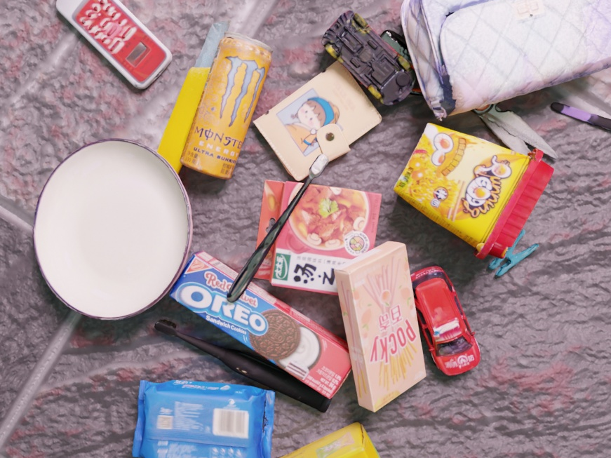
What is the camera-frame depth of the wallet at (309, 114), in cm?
69.2
